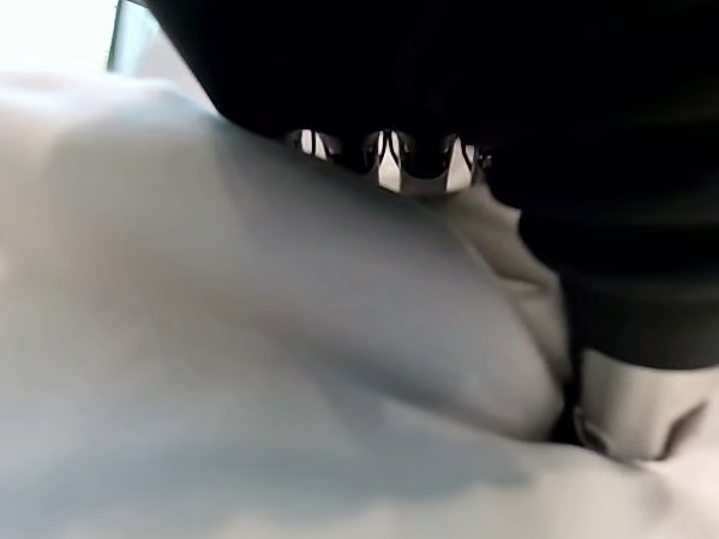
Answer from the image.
| point (286,442) observed depth | 76 millimeters. |
| point (12,346) depth estimate | 83 millimeters. |
| point-to-point distance point (65,172)–point (12,346) | 40 millimeters. |
| point (4,65) observed depth | 110 millimeters. |
| point (65,172) depth value | 83 millimeters. |
| depth at point (142,459) | 73 millimeters. |
| point (689,339) distance to camera | 63 millimeters. |
| point (207,490) distance from lens | 70 millimeters. |
